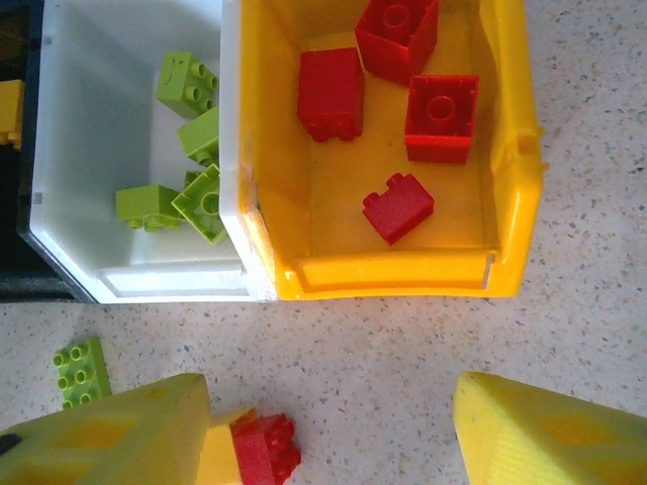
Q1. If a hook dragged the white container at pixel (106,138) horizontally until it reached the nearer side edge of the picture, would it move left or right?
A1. left

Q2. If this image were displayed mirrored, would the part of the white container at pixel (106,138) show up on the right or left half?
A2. right

